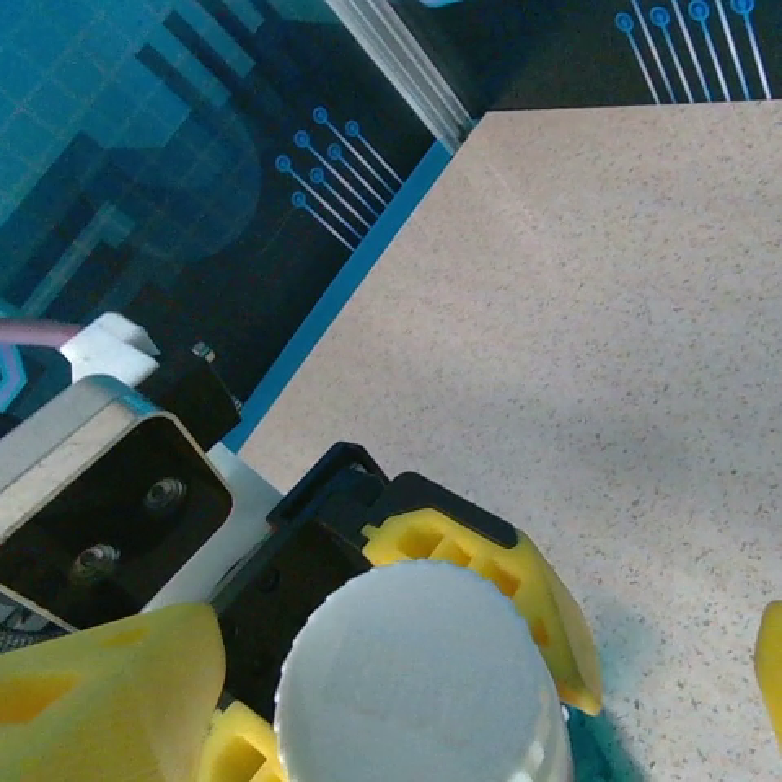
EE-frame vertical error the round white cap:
0.7 cm down
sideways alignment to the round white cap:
1.1 cm left
